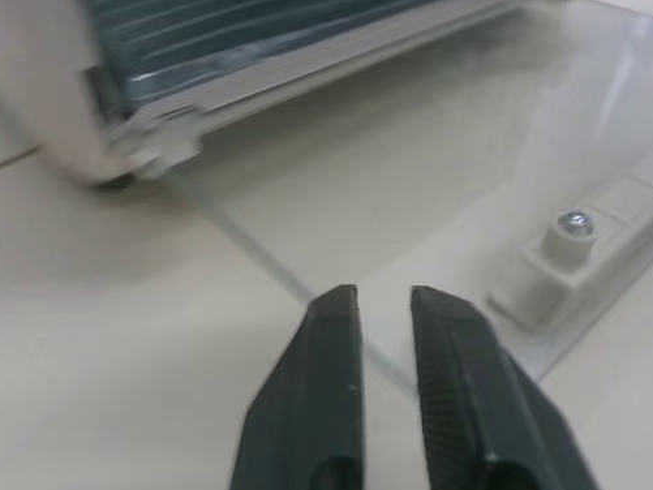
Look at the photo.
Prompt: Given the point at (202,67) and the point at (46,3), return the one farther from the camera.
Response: point at (202,67)

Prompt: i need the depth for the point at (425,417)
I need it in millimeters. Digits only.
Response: 76

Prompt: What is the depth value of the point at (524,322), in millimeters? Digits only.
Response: 150

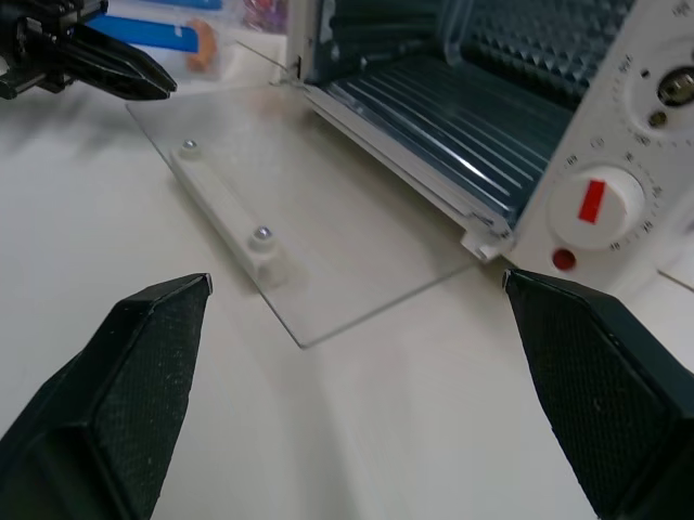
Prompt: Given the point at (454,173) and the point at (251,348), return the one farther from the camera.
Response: point at (454,173)

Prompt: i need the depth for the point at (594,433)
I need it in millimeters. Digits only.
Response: 69

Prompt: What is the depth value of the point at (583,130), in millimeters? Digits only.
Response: 208

